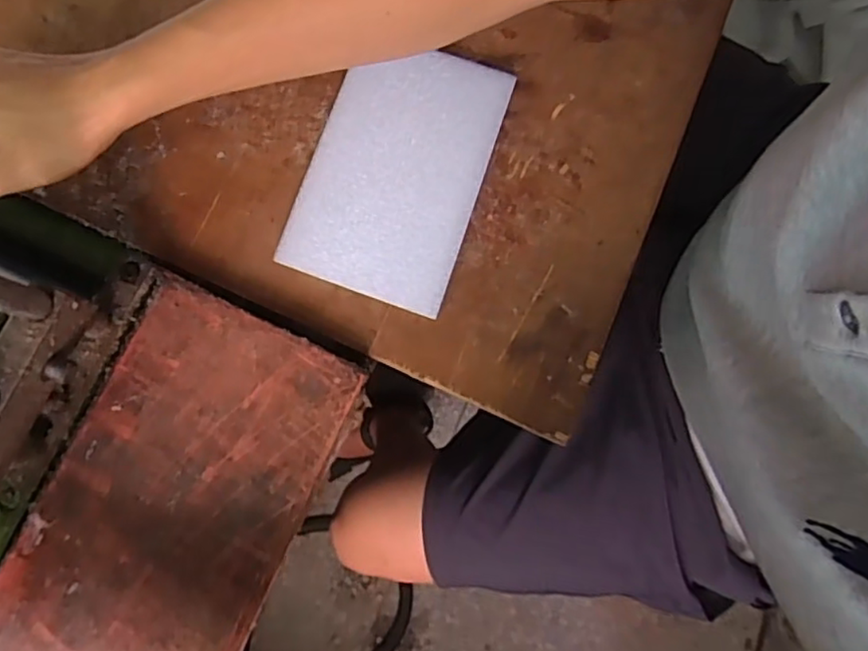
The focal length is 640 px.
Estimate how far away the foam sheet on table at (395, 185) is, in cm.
42.3
